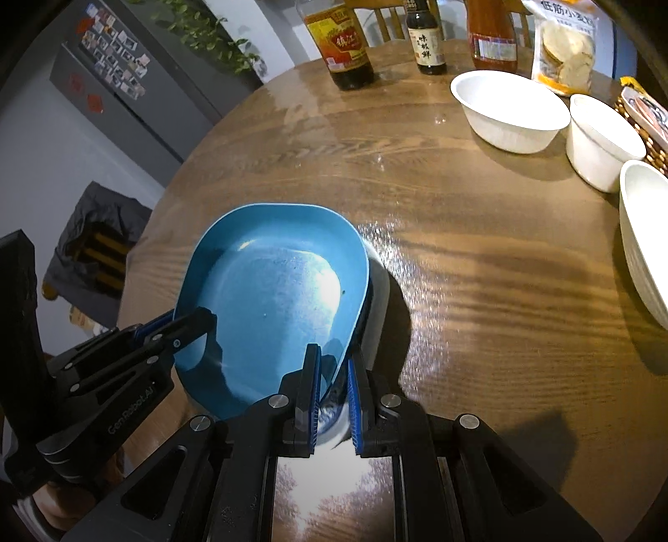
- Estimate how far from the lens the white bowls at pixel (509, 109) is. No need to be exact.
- 17 centimeters
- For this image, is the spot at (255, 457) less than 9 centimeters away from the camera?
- Yes
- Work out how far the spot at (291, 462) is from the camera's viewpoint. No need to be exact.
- 15 centimeters
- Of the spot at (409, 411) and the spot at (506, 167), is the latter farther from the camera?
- Yes
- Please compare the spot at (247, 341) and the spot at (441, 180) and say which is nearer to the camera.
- The spot at (247, 341)
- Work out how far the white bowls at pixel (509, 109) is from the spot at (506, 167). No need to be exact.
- 9 centimeters
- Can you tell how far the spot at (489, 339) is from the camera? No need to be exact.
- 13 centimeters
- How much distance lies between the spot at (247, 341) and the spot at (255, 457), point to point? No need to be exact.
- 10 centimeters
